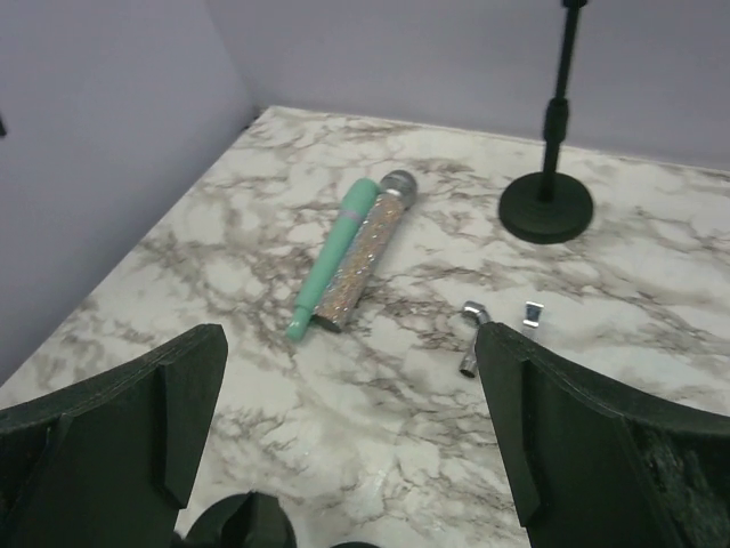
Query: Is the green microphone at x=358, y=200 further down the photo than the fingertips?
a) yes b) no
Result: b) no
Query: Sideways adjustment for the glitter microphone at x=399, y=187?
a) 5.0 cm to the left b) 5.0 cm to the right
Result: b) 5.0 cm to the right
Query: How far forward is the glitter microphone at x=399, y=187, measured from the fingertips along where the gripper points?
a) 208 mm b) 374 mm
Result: b) 374 mm
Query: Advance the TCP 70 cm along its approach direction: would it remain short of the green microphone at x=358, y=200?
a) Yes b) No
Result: b) No
